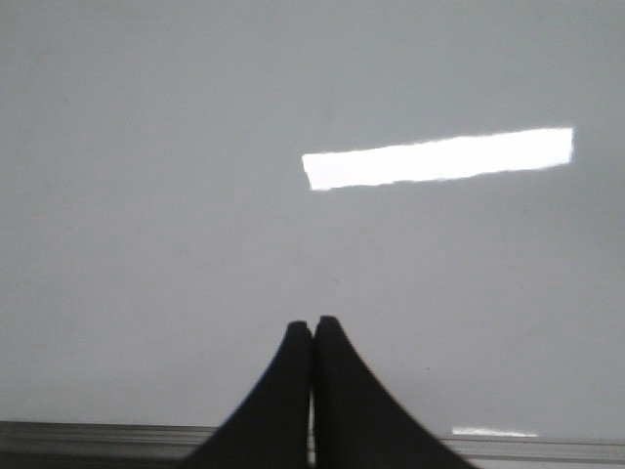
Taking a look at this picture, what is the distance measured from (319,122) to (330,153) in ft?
0.087

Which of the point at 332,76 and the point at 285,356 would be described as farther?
the point at 332,76

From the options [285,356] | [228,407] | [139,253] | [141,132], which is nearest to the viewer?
[285,356]

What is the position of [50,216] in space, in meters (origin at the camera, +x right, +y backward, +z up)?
(-0.199, -0.361, 0.006)

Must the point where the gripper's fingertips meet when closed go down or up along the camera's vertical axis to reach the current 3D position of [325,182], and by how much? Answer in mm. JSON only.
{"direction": "up", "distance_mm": 61}

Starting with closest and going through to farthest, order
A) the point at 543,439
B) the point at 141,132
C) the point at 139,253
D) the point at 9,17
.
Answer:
the point at 543,439, the point at 139,253, the point at 141,132, the point at 9,17

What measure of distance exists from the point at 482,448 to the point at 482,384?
0.033m

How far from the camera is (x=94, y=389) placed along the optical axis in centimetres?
31.1

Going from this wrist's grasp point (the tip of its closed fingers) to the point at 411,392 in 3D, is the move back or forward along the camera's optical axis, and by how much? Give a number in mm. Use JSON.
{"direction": "forward", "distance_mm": 157}

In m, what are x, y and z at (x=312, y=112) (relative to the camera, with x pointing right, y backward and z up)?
(-0.003, -0.345, 0.081)

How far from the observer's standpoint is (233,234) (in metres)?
0.327

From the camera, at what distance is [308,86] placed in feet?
1.157

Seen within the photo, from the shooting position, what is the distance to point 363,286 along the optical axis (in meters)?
0.299

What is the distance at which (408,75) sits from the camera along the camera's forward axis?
339mm

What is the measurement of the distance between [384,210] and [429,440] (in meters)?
0.248

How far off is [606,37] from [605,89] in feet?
0.130

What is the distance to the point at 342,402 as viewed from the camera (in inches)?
3.09

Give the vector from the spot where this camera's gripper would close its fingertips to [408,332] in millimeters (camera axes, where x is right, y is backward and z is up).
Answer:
(54, -167, -32)

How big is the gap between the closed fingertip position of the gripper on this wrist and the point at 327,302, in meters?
0.184

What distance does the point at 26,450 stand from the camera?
301mm

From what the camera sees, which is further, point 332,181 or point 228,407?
point 332,181

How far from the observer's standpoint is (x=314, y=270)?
30.8cm

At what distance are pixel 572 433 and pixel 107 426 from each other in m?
0.270

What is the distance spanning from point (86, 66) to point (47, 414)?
26.8 cm

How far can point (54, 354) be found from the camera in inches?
12.76

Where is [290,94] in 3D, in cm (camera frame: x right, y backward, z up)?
(-1.9, -35.4, 9.6)

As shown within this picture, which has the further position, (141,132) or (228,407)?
(141,132)
